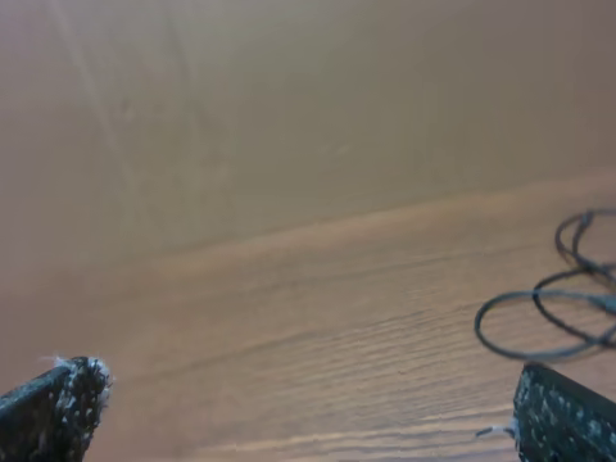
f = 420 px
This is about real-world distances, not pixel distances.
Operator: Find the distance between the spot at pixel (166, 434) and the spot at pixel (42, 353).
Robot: 0.249 m
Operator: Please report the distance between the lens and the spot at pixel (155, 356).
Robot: 0.433 m
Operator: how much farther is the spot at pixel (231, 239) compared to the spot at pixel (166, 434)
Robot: 0.320 m
